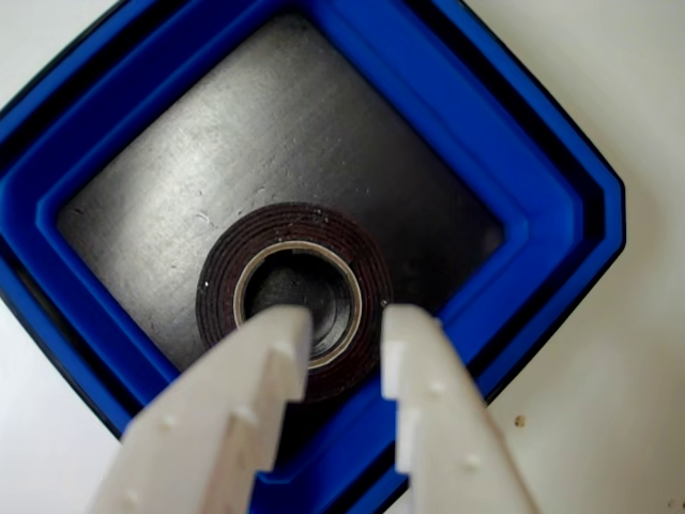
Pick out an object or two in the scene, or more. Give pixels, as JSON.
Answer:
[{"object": "blue box", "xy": [535, 214]}, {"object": "roll", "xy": [294, 229]}]

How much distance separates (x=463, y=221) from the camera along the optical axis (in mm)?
145

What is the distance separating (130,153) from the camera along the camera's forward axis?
13.6 centimetres

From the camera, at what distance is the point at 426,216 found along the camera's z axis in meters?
0.14
